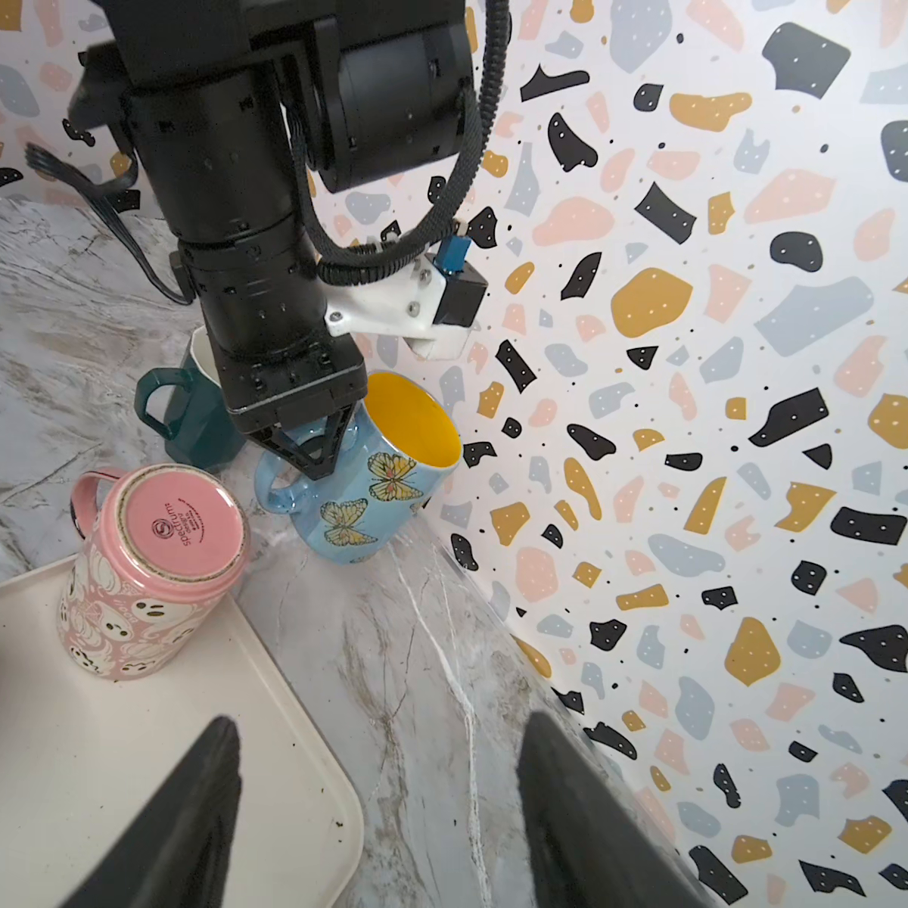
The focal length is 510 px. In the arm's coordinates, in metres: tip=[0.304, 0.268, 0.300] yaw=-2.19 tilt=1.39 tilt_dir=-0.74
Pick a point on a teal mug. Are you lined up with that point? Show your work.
Teal mug: at (181, 415)
Going straight down, the gripper lands: below the picture
Error right in the picture ≈ -0.055 m
Error up in the picture ≈ 0.307 m
Picture right, in the arm's axes = (cos(yaw), sin(yaw)) = (cos(-2.19), sin(-2.19)) = (-0.580, -0.814)
Picture up, in the arm's axes = (-sin(yaw), cos(yaw)) = (0.814, -0.580)
Move = error right × picture right + error up × picture up = -0.055 × (-0.580, -0.814) + 0.307 × (0.814, -0.580) = (0.282, -0.133) m
Goal = tip + move = (0.304, 0.268) + (0.282, -0.133) = (0.586, 0.135) m
Distance to move = √(0.282² + (-0.133)²) = 0.312 m
Lined up (within 0.02 m)? 0.312 ≥ 0.02, so no
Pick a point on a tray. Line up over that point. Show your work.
Tray: at (288, 754)
Going straight down, the gripper lands: below the picture
Error right in the picture ≈ 0.102 m
Error up in the picture ≈ 0.112 m
Picture right, in the arm's axes = (cos(yaw), sin(yaw)) = (cos(-2.19), sin(-2.19)) = (-0.580, -0.814)
Picture up, in the arm's axes = (-sin(yaw), cos(yaw)) = (0.814, -0.580)
Move = error right × picture right + error up × picture up = 0.102 × (-0.580, -0.814) + 0.112 × (0.814, -0.580) = (0.032, -0.148) m
Goal = tip + move = (0.304, 0.268) + (0.032, -0.148) = (0.336, 0.120) m
Distance to move = √(0.032² + (-0.148)²) = 0.151 m
Lined up to begin with (within 0.02 m)? 0.151 ≥ 0.02, so no
